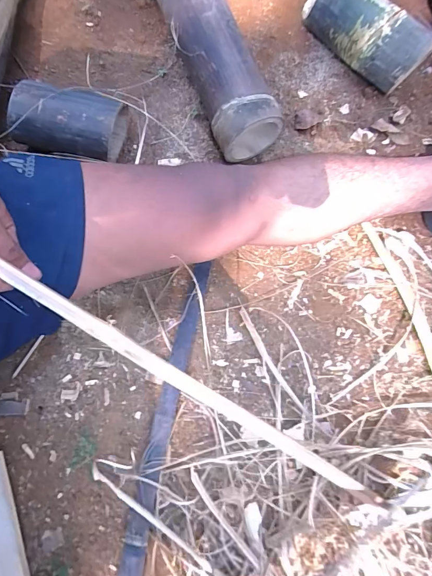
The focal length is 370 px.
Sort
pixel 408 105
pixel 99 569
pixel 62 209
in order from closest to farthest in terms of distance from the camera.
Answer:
pixel 62 209
pixel 99 569
pixel 408 105

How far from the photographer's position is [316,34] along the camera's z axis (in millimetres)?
642

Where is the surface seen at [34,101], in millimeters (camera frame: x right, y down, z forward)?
(-273, -281, 513)

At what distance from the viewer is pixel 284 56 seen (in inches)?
25.47

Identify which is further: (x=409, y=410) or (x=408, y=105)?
(x=408, y=105)

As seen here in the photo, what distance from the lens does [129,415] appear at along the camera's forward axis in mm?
509

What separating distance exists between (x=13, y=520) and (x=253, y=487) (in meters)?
0.294

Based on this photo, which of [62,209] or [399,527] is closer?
[62,209]

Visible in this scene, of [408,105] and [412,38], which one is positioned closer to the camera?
[412,38]

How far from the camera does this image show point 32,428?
500 millimetres

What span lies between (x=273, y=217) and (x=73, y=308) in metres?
0.273

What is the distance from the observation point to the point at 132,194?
379 millimetres

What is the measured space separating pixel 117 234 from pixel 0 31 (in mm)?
446

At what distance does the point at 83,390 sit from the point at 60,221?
25.9 cm

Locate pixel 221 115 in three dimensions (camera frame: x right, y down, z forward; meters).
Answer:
(0.009, -0.264, 0.540)

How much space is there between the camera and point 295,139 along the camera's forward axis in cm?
63.7

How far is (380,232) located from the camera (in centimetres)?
60.5

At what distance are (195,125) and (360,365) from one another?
1.511ft

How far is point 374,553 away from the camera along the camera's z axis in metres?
0.490

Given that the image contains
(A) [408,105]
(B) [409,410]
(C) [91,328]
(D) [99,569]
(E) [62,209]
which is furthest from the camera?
(A) [408,105]

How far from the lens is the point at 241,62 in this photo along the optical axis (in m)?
0.545

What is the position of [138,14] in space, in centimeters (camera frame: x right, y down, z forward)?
(-15.1, -53.6, 66.4)

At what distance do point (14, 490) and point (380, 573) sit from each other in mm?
452
